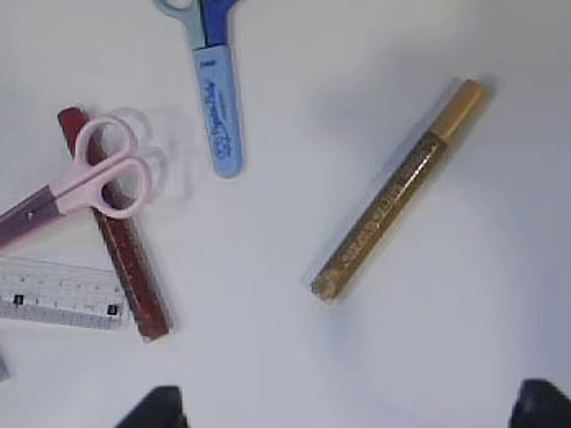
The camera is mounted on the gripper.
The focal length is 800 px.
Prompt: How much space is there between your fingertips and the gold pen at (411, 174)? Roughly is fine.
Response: From the end effector fingertips to the gold pen at (411, 174) it is 11 inches.

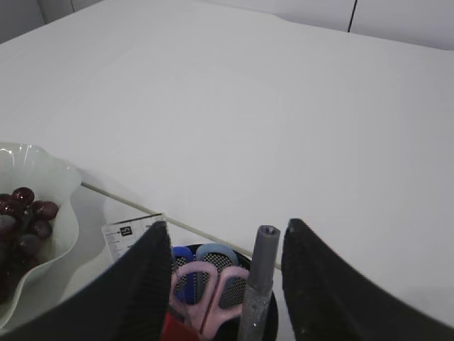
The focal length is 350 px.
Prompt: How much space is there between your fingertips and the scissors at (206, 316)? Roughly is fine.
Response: From the end effector fingertips to the scissors at (206, 316) it is 4 inches.

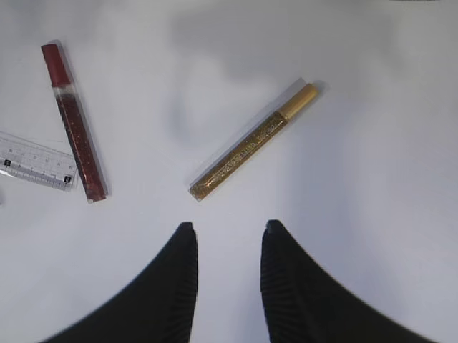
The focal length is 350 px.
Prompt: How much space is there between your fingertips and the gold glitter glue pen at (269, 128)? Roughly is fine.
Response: From the end effector fingertips to the gold glitter glue pen at (269, 128) it is 7 inches.

